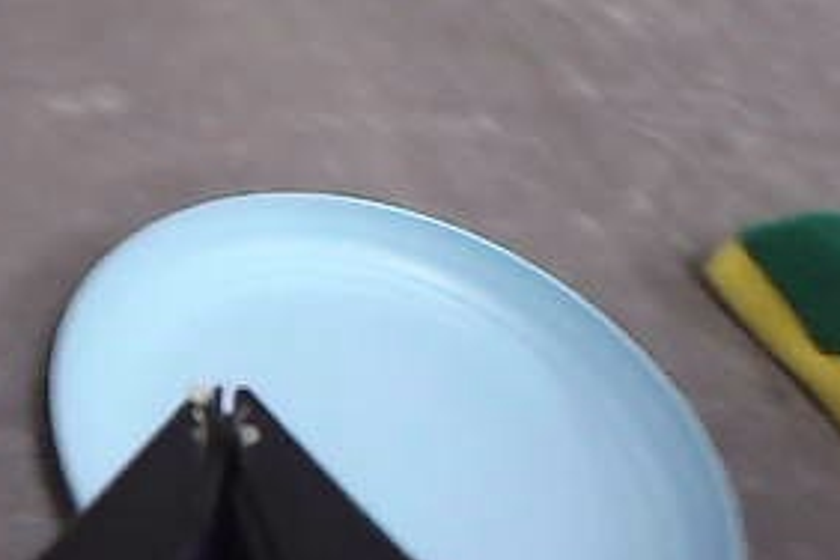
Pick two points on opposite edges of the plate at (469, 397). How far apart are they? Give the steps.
Actual span ≈ 20.6 cm
Edge pixels: (76, 295), (742, 539)
Span in the image = √((742 - 76)² + (539 - 295)²) = 709 px
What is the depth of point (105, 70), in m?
0.54
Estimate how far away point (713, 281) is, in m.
0.53
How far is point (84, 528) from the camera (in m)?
0.10
